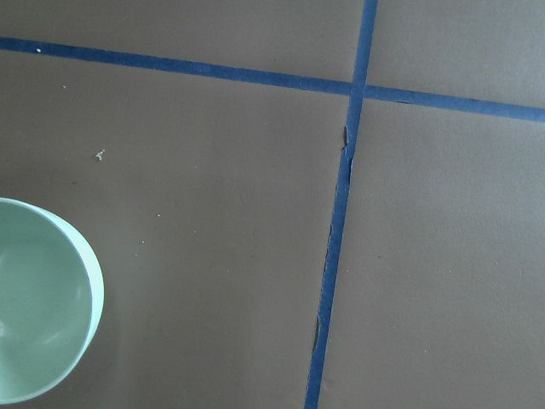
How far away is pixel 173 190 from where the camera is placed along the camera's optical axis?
0.305 metres

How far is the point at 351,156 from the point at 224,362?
18.9cm

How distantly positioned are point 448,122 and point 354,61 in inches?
3.35

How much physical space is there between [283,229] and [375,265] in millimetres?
76

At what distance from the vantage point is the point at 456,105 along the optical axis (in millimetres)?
299

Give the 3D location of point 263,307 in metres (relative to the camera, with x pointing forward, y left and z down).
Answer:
(0.306, 0.007, 0.081)

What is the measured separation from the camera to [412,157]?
30.1 cm

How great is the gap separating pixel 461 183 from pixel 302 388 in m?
0.200

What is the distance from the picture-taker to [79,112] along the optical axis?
1.002ft

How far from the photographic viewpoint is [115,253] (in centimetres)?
30.8

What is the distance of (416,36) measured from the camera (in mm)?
298

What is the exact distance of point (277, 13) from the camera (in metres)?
0.300

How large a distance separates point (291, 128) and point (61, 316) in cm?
22.4

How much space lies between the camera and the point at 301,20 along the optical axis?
300mm

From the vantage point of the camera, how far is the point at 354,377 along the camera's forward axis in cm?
30.6

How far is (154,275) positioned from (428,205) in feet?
0.719

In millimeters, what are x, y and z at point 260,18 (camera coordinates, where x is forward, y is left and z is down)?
(300, 10, -141)

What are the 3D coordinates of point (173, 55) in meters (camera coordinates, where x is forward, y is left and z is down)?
(0.303, 0.077, -0.113)
